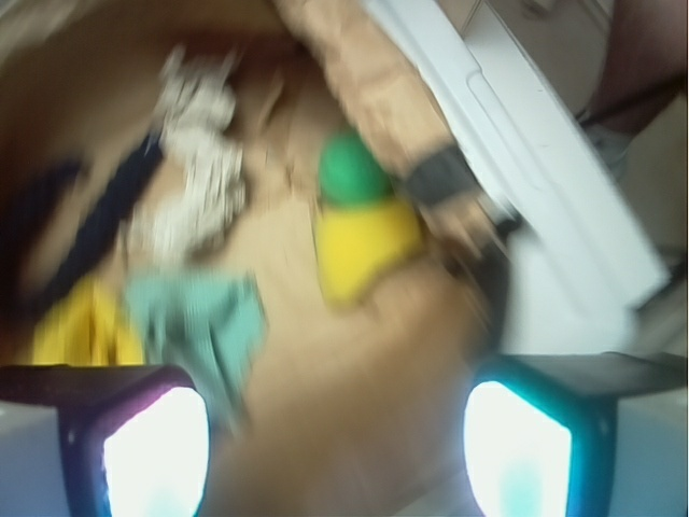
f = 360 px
Prompt: Distance of the spot at pixel (27,209) from the lens? I need it in m. Return JSON.
Response: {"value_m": 0.202}

Prompt: Has the spot at pixel (160,71) got more than 0.17 m of space between it and the camera? Return JSON.
Response: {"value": true}

Prompt: how far away is the spot at pixel (191,27) from the camera in this shot
I need it in m. Return JSON.
Response: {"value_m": 0.204}

Prompt: Can you tell how far the spot at pixel (146,190) is from the camera? I need it in m. Return JSON.
Response: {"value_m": 0.206}

Prompt: Estimate how far from the lens the spot at pixel (89,177) is. I need it in m. Return JSON.
Response: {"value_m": 0.205}

Prompt: Give the depth of the spot at pixel (172,36) relative to the camera. I need it in m. Return JSON.
Response: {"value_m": 0.205}

Prompt: In this picture, how far from the camera is the spot at pixel (211,256)? I need it in m. Return JSON.
Response: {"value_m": 0.204}

Prompt: Determine the distance from the spot at pixel (191,27) to the spot at pixel (27,209). I need it in m. Return JSON.
Response: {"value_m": 0.148}

